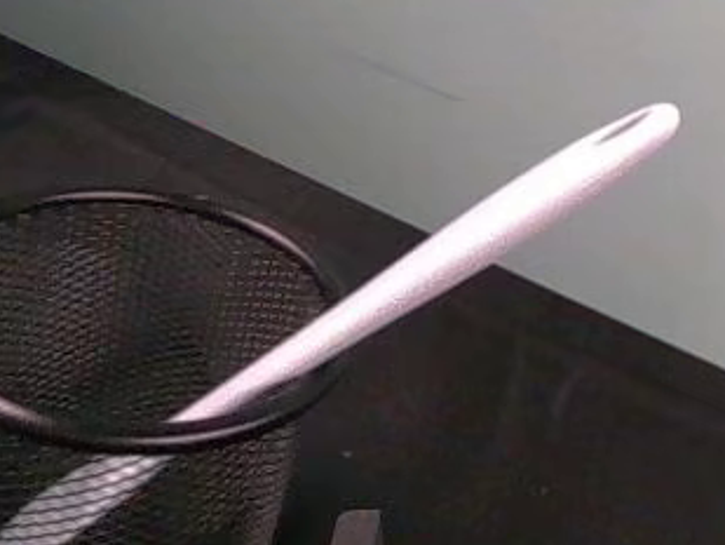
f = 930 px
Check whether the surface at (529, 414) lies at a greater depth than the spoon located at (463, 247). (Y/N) Y.
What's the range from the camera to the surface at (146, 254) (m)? 0.244
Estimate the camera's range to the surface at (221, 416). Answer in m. 0.187
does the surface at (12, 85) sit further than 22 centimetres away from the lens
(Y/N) Y.
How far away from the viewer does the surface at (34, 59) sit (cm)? 49.6
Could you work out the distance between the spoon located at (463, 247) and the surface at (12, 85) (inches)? 14.1
